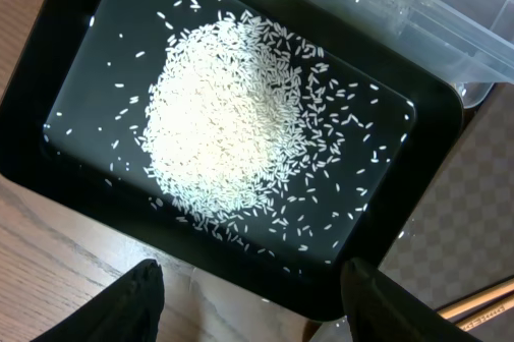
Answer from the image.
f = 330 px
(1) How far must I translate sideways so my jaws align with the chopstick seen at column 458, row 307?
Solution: Right 18.4 cm
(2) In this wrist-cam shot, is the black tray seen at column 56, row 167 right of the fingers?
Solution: No
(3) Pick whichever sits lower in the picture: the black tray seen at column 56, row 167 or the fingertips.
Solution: The fingertips
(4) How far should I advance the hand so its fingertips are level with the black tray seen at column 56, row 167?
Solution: 14.8 cm
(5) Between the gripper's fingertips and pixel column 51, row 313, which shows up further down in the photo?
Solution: Pixel column 51, row 313
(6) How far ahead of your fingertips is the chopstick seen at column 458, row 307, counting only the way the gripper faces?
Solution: 13.1 cm
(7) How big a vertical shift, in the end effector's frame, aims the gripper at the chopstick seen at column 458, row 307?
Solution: Down 17.1 cm
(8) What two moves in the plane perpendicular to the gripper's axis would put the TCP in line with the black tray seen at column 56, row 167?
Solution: Left 14.5 cm, down 4.2 cm
